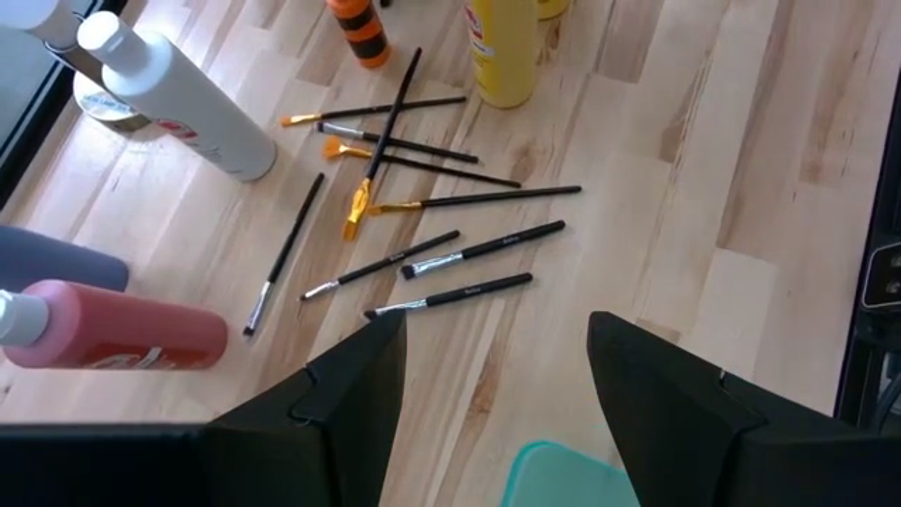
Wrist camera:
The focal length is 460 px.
**Question:** Is the white cap @ (23, 309) less than 20 cm away from the gripper tips or not?
(a) No (b) Yes
**Answer:** (a) No

**Question:** Test item: indicate whether the blue bottle @ (38, 258) is located left or right of the gripper.
(a) right (b) left
**Answer:** (b) left

**Question:** What do the fingertips have to move, sideways, up/down and forward/back, to reach the teal bin @ (558, 478)?
(a) left: 6.2 cm, up: 19.5 cm and forward: 14.6 cm (b) left: 6.2 cm, down: 19.5 cm and forward: 14.6 cm (c) right: 6.2 cm, up: 19.5 cm and forward: 14.6 cm (d) right: 6.2 cm, down: 19.5 cm and forward: 14.6 cm
**Answer:** (d) right: 6.2 cm, down: 19.5 cm and forward: 14.6 cm

**Question:** How far in front of the tool tip does the blue bottle @ (38, 258) sit along the gripper's pointing direction, ignoring sideways offset?
(a) 10.9 cm (b) 42.5 cm (c) 5.5 cm (d) 21.5 cm
**Answer:** (d) 21.5 cm

